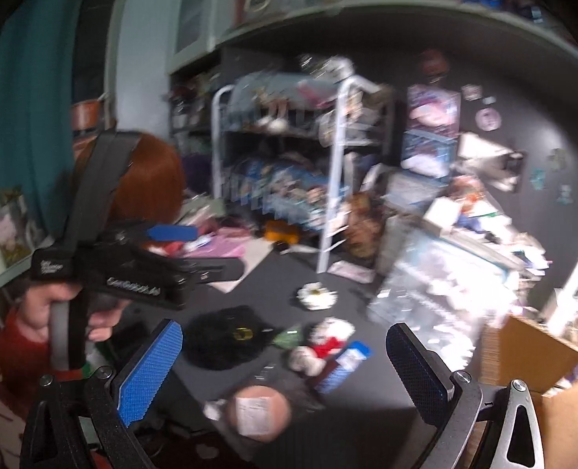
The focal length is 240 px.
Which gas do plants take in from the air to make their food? Carbon dioxide
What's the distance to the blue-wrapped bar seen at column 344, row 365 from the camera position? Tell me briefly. 277 millimeters or so.
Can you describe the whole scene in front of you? I see a dark tabletop scattered with small items, including a red-and-white soft-looking object, a blue packet and some clear plastic. Someone with reddish hair and a red sleeve is on the left, holding a black gripper device. Behind the table are a white-framed rack, a dark wall with pictures on it and, at the right, an open cardboard box.
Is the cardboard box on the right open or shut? The cardboard box is open.
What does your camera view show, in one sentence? It shows a cluttered dark work surface with assorted small items, seen between two gripper fingers with blue pads, while a person on the left holds another black gripper.
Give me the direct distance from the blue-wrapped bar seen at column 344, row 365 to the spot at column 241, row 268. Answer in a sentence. They're about 201 millimeters apart.
